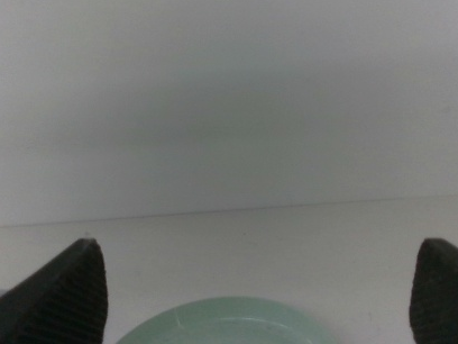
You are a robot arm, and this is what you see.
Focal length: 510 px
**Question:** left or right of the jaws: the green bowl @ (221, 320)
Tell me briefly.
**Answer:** From what I can see, left.

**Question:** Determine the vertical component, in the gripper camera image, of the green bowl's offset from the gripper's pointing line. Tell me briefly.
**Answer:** Estimate: 8.8in down.

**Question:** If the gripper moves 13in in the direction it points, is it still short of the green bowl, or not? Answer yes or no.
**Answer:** No

